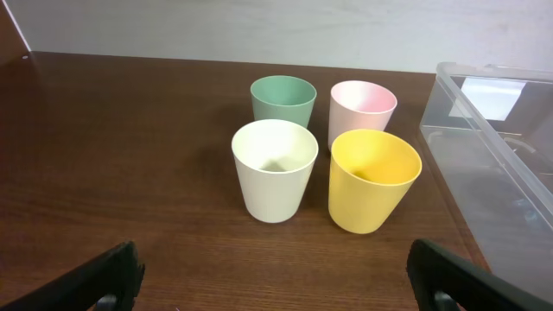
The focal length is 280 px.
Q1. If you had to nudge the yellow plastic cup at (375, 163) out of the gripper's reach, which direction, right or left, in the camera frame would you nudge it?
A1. right

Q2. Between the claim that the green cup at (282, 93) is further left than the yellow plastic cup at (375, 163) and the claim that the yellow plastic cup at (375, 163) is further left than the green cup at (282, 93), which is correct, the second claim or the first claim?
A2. the first claim

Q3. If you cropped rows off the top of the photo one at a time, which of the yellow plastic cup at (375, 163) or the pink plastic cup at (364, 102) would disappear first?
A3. the pink plastic cup

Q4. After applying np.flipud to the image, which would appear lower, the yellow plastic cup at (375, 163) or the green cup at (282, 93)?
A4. the green cup

